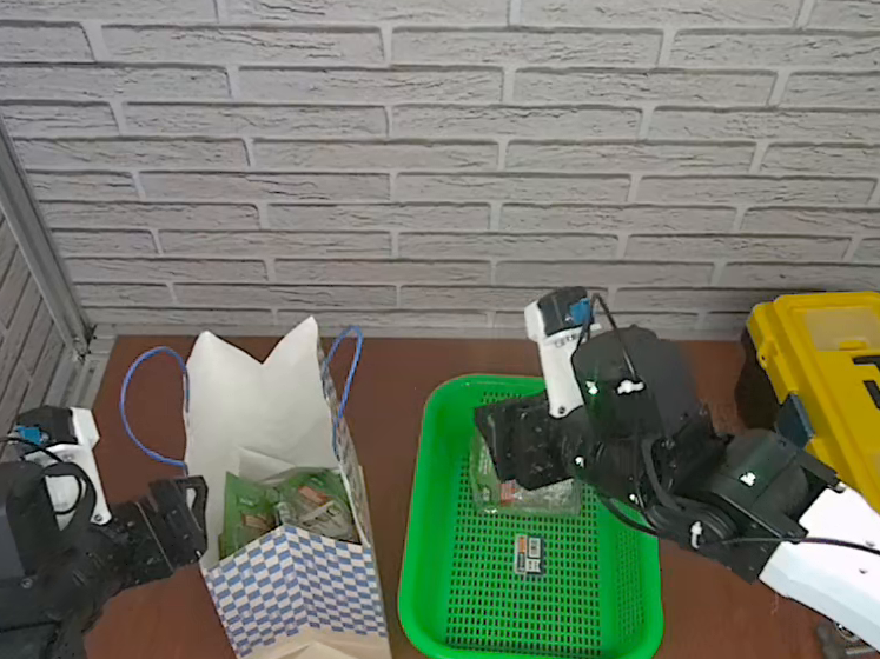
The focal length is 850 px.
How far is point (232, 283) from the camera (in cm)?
119.2
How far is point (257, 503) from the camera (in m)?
0.95
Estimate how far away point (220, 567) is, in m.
0.69
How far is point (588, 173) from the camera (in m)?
1.06
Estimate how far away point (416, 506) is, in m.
0.94
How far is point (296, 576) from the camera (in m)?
0.76
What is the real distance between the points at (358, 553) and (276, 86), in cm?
57.3
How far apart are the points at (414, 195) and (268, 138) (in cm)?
19.1
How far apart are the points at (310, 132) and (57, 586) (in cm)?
65.7
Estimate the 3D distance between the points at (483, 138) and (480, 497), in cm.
43.4
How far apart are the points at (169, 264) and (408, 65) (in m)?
0.44
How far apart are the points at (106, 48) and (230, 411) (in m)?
0.43
